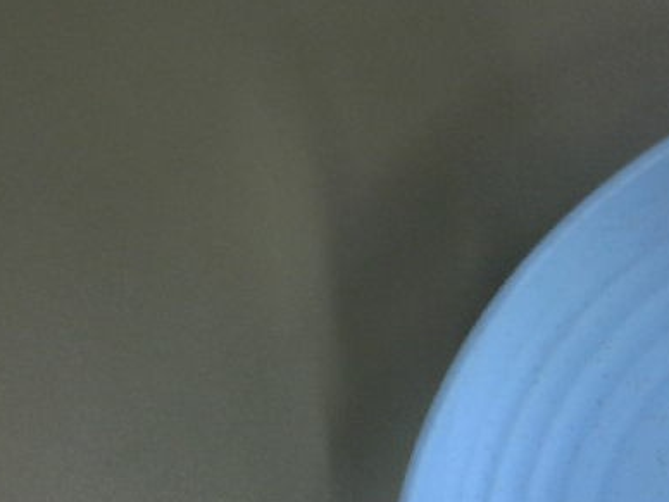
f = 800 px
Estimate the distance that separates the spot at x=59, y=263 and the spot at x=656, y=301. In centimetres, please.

~13.5 cm.

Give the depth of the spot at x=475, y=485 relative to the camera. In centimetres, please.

~17.0 cm.

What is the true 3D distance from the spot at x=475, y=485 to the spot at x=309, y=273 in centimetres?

~5.9 cm.

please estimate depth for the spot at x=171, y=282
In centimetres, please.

~18.8 cm.

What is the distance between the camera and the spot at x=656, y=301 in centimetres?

~17.0 cm.

